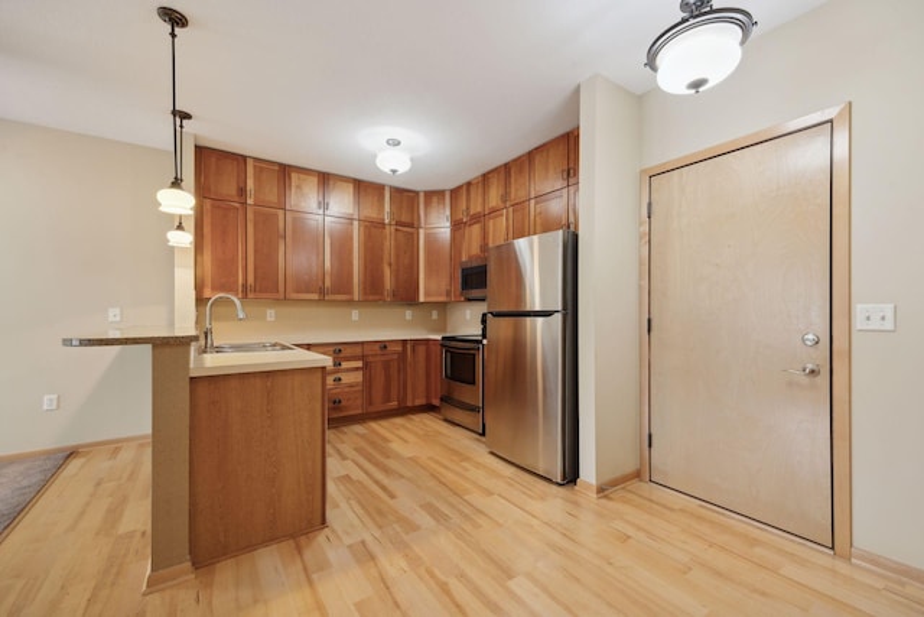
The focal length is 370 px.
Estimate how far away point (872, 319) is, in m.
1.625
